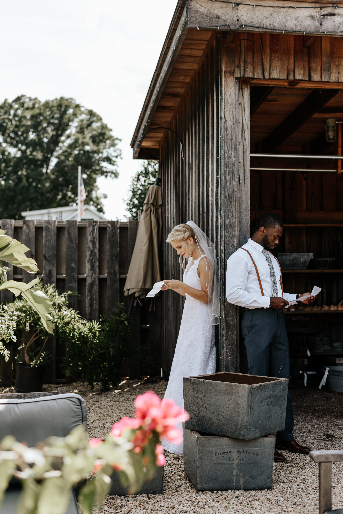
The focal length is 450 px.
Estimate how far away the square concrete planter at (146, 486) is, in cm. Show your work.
Edges: (111, 481), (163, 479)
Real size: about 30.4 cm
Apparent size = sqrt((163 - 111)^2 + (481 - 479)^2) = 52 px
Depth = focal length * real size / apparent size = 450 * 30.4 / 52 = 263.1 cm
